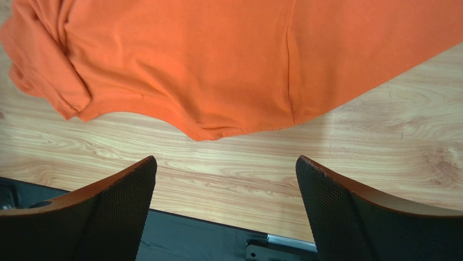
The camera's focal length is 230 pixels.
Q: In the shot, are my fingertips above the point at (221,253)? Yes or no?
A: yes
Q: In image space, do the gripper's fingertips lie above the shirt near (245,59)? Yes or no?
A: no
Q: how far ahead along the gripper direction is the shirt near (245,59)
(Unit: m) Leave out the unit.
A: 0.131
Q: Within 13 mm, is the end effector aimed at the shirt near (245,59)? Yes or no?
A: no
